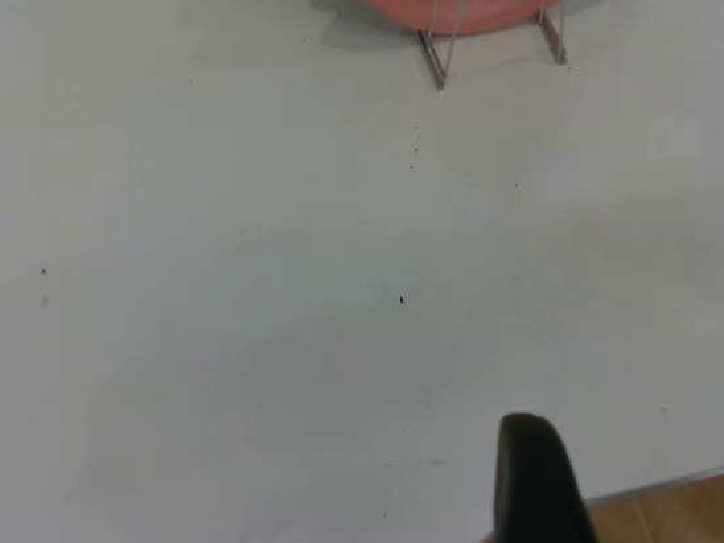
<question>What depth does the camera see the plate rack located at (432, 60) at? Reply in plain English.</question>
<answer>The depth of the plate rack located at (432, 60) is 55.7 centimeters.</answer>
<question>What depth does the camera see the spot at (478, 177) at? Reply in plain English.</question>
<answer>The depth of the spot at (478, 177) is 51.2 centimeters.</answer>
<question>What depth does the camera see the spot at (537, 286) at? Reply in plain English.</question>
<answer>The depth of the spot at (537, 286) is 47.4 centimeters.</answer>
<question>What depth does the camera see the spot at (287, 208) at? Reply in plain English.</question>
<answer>The depth of the spot at (287, 208) is 50.8 centimeters.</answer>
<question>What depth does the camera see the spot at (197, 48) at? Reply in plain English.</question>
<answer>The depth of the spot at (197, 48) is 57.2 centimeters.</answer>
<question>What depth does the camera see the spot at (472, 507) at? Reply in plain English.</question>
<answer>The depth of the spot at (472, 507) is 41.8 centimeters.</answer>
